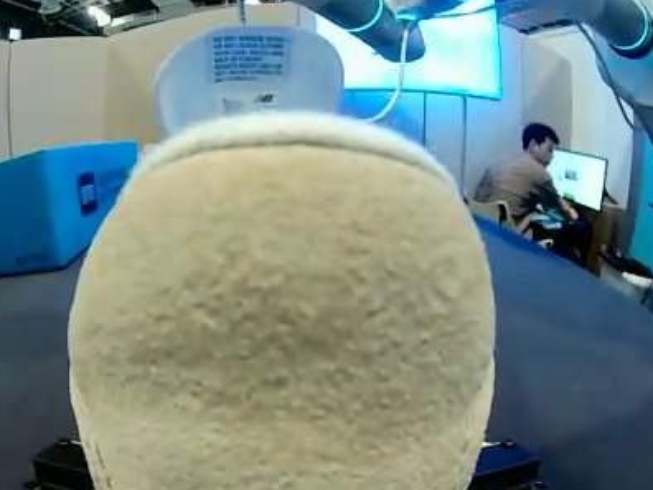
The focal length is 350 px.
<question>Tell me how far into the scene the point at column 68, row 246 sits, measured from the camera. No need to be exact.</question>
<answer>0.3 m</answer>
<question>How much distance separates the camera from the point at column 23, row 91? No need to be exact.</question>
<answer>1.5 m</answer>
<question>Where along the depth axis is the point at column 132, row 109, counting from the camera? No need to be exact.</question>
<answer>2.2 m</answer>
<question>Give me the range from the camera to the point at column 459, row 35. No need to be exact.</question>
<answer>1.5 m</answer>
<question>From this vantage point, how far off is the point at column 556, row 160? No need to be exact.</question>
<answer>2.1 m</answer>
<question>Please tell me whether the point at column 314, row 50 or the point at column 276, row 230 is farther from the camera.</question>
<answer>the point at column 314, row 50</answer>
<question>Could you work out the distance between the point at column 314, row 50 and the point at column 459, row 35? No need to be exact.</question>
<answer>1.9 m</answer>
